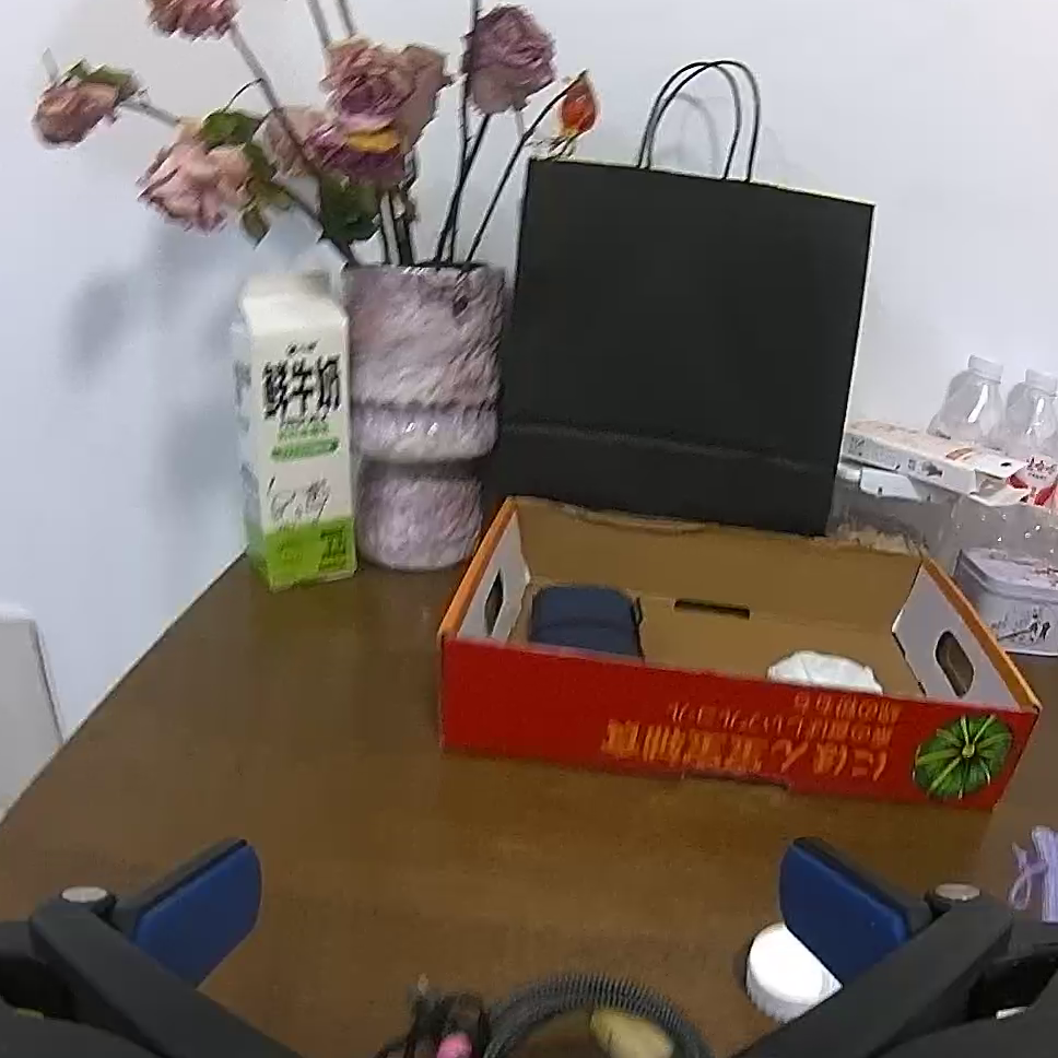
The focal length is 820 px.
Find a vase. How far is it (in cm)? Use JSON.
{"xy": [424, 326], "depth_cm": 54.0}
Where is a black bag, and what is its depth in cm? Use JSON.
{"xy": [679, 345], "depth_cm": 54.3}
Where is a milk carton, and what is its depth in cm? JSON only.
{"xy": [291, 345], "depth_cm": 52.3}
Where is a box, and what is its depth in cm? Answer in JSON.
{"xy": [728, 598], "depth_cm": 60.6}
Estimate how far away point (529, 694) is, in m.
0.41
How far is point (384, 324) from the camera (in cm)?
54.2
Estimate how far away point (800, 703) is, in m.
0.39
